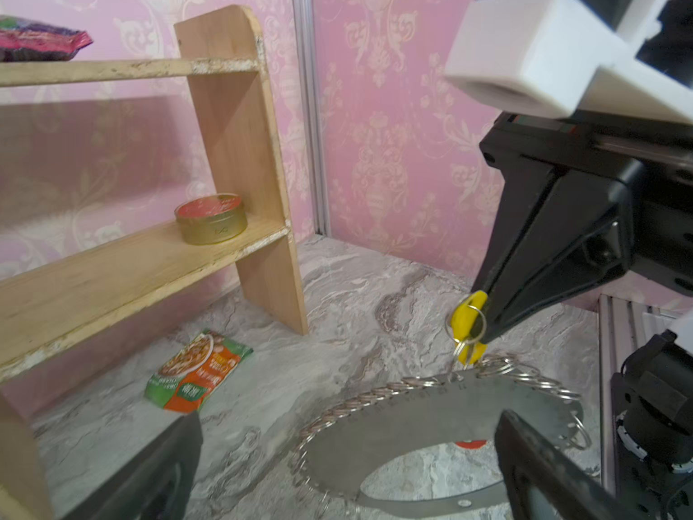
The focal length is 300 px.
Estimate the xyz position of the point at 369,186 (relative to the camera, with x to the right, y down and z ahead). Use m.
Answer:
(0.065, -0.192, 0.841)

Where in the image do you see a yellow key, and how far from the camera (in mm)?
(465, 316), 143 mm

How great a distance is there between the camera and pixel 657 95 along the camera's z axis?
0.306 ft

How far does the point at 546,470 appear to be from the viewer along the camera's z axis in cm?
7.2

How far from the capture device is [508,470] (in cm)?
8.9

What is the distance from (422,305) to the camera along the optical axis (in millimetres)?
633

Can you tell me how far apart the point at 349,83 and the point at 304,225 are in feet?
1.273

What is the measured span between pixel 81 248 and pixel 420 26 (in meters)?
0.737

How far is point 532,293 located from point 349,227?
0.805 m

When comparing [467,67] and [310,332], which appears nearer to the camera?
[467,67]

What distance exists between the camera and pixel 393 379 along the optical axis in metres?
0.491

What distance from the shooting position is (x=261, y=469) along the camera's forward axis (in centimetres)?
39.3

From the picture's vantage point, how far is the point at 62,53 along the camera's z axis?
0.812 feet

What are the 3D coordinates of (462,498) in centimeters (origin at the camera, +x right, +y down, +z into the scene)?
(13.2, 25.5, 35.2)

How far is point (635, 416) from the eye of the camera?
0.365m

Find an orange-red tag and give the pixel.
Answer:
[470,443]

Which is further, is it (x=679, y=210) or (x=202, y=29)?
(x=202, y=29)

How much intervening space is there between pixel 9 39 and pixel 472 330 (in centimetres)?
37.3

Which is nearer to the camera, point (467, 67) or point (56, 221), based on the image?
point (467, 67)
